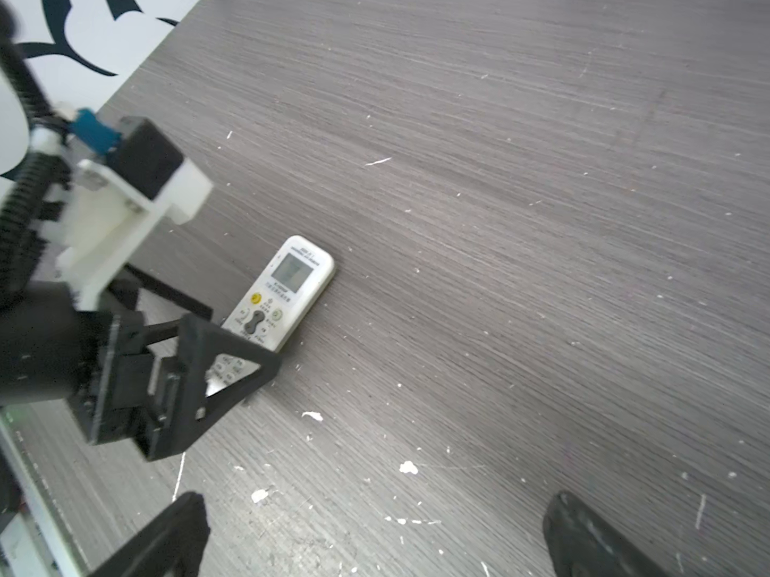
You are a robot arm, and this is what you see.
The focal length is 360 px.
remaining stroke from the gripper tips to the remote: 19.3 cm
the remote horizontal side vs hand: left
